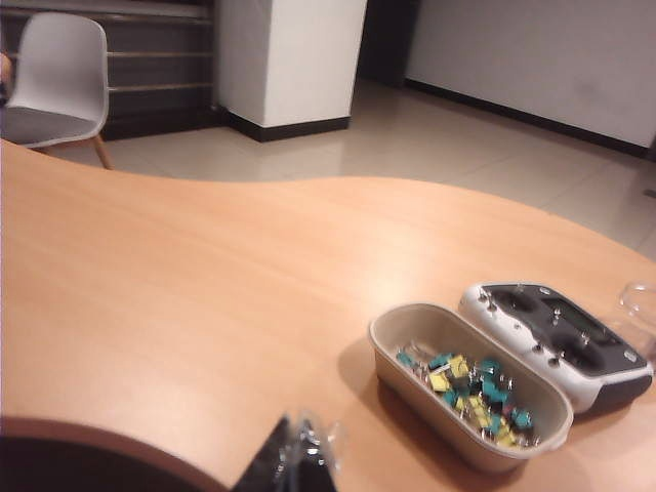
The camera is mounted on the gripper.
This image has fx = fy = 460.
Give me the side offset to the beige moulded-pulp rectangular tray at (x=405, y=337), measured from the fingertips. About 8 centimeters to the right, I think.
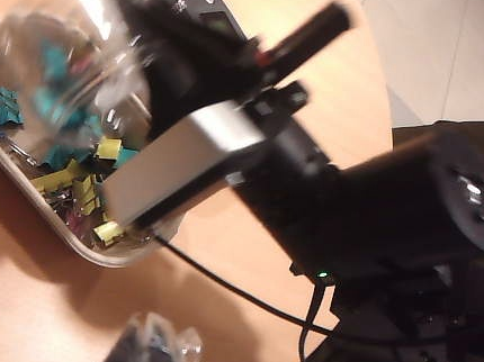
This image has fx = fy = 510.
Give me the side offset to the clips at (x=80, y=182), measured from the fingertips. About 7 centimeters to the left, I think.
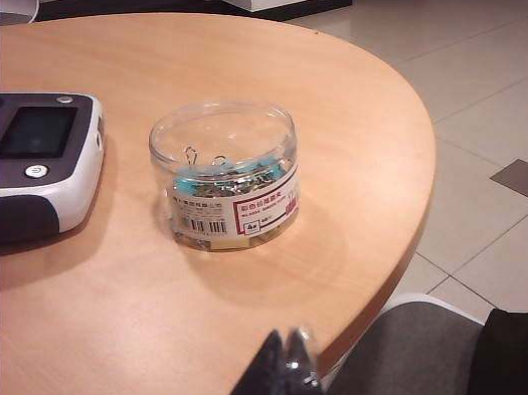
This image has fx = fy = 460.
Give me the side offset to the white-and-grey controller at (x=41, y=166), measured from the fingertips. About 19 centimeters to the left, I think.
